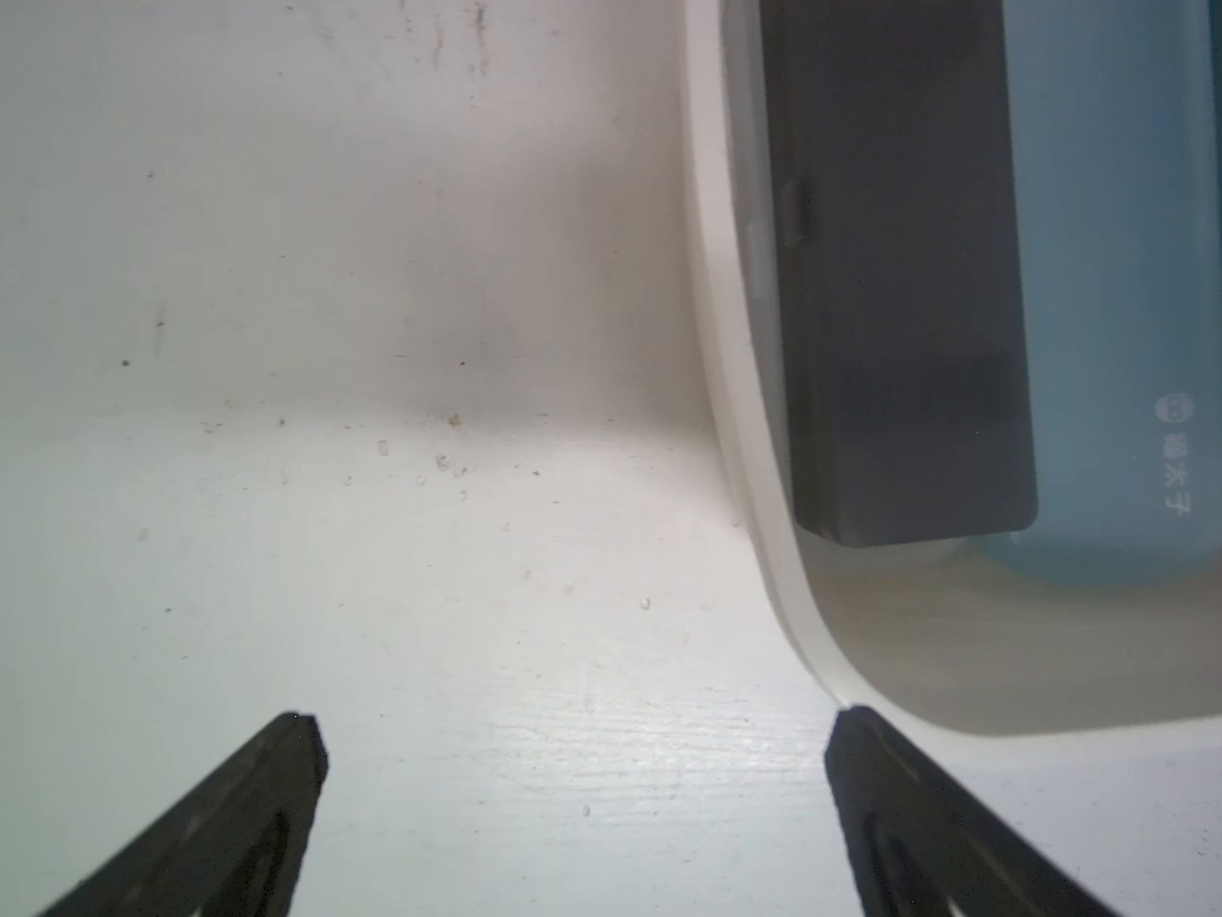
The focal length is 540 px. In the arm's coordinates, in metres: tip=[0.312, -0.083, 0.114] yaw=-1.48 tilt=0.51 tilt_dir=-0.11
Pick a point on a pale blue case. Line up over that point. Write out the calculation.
Pale blue case: at (1108, 31)
Spot straight below the gripper: (550, 581)
Error right in the picture ~ 0.185 m
Error up in the picture ~ 0.176 m
Picture right, in the arm's axes = (cos(yaw), sin(yaw)) = (cos(-1.48), sin(-1.48)) = (0.091, -0.996)
Picture up, in the arm's axes = (-sin(yaw), cos(yaw)) = (0.996, 0.091)
Move = error right * picture right + error up * picture up = 0.185 * (0.091, -0.996) + 0.176 * (0.996, 0.091) = (0.192, -0.168) m
New position = tip + move = (0.312, -0.083) + (0.192, -0.168) = (0.504, -0.251) m
Distance to move = sqrt(0.192**2 + (-0.168)**2) = 0.255 m
Lined up already (within 0.02 m)? 0.255 >= 0.02, so no
